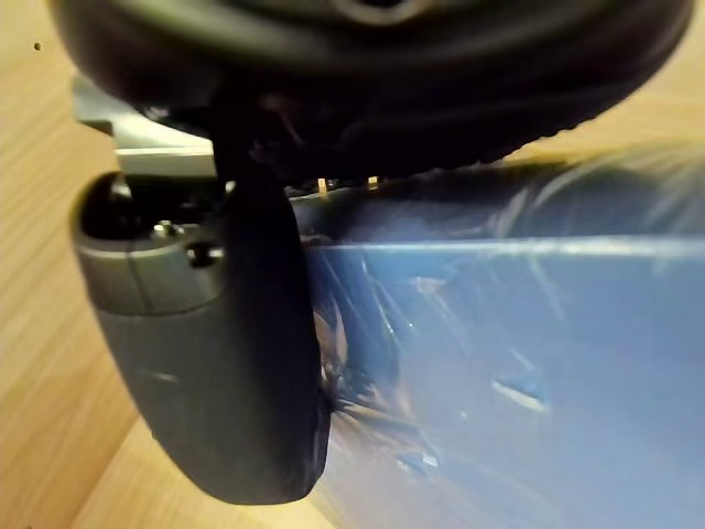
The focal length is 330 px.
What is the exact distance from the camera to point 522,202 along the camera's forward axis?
0.059m

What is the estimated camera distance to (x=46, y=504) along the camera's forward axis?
0.863 feet

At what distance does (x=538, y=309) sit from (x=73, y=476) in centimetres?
39.6

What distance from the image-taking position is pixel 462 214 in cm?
6.4

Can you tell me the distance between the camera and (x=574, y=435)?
0.064 meters

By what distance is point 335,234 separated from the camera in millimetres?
75

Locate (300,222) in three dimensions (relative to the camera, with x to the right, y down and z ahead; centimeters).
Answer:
(-1.5, -1.1, 8.1)

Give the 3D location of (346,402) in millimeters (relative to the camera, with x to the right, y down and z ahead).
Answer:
(-4, 38, 94)

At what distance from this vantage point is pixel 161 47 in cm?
3.9

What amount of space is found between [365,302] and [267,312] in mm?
24

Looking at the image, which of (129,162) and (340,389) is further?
(340,389)

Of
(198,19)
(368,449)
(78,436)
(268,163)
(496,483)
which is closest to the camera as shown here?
(198,19)

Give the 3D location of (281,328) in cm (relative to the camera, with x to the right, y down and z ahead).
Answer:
(-1.5, 1.2, 6.5)

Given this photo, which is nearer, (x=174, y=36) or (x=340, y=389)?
(x=174, y=36)

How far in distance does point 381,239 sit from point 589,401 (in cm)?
4.8

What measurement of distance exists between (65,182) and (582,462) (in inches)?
12.03

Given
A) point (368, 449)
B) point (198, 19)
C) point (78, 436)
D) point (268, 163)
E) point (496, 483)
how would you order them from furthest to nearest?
point (78, 436), point (368, 449), point (496, 483), point (268, 163), point (198, 19)

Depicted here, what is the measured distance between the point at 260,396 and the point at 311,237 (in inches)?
1.35

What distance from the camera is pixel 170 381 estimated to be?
6.1cm

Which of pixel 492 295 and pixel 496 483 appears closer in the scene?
pixel 492 295

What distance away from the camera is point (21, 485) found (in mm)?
242

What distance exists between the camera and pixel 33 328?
8.85 inches
